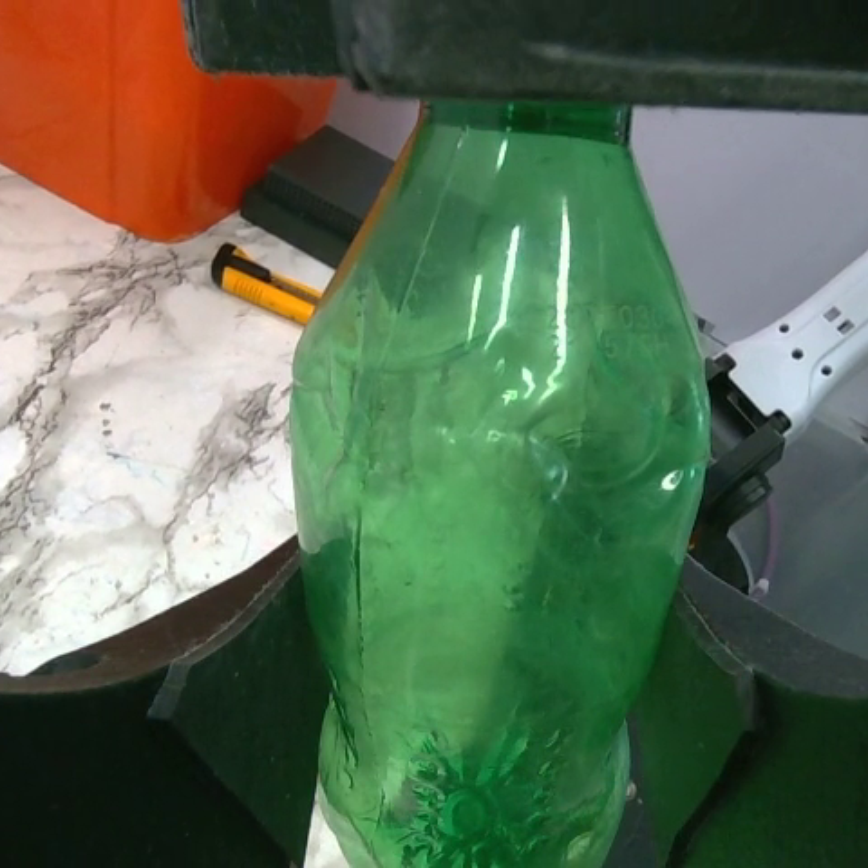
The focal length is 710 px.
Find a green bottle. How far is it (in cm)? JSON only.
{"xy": [503, 416], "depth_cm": 8.2}
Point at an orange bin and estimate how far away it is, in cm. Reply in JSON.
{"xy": [85, 94], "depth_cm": 43.7}
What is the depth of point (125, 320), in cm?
45.8
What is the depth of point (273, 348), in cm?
49.4
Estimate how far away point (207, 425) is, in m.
0.43
